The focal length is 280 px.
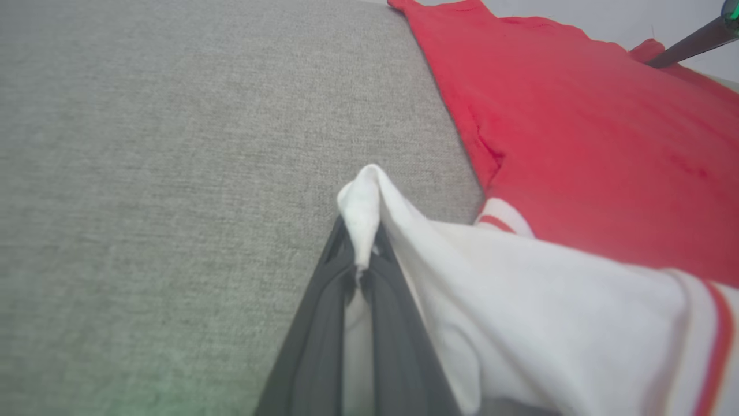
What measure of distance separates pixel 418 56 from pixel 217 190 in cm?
15.4

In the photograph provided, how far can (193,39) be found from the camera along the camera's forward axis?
0.536 feet

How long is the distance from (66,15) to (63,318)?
21.3 centimetres

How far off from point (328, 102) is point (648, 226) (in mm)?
164

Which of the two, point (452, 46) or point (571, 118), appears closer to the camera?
point (571, 118)

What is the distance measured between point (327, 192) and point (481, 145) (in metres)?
0.08

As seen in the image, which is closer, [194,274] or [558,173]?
[194,274]

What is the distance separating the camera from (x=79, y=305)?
2.96 inches

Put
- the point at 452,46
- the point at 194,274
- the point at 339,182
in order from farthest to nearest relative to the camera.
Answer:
the point at 452,46 → the point at 339,182 → the point at 194,274

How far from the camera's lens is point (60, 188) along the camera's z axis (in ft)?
0.31

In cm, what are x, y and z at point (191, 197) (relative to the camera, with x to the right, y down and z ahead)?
(-6.3, 0.0, 9.9)

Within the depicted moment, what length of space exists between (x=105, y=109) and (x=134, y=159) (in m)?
0.04

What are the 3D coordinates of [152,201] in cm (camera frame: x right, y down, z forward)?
(-7.6, 0.1, 9.6)

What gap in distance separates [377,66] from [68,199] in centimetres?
15.7

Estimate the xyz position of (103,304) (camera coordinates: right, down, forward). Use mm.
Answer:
(-76, 30, 76)

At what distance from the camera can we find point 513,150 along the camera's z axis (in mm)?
143

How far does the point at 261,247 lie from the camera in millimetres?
93

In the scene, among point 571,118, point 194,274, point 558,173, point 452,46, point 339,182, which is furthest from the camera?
point 452,46

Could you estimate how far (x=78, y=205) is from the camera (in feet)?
0.30

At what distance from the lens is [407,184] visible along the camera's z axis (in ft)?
0.39

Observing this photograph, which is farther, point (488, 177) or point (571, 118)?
point (571, 118)

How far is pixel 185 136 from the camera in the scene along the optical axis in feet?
0.38

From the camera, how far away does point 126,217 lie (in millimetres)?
91
